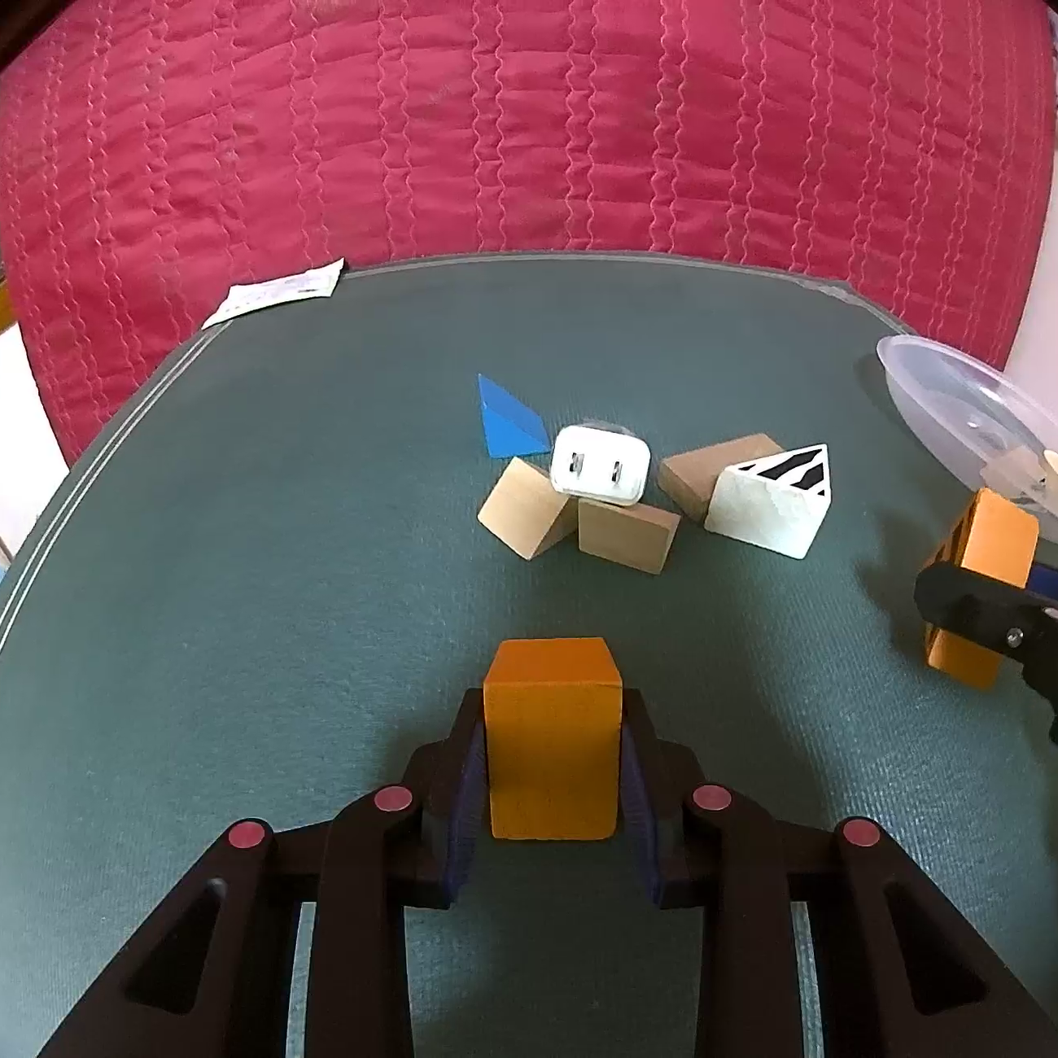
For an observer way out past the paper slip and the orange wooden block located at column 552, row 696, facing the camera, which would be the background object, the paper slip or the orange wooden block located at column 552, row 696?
the orange wooden block
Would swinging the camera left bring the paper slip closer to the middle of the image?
yes
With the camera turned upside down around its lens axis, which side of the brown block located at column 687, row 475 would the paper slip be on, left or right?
right
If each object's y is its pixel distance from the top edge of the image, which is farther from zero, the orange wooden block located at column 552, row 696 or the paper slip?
the orange wooden block
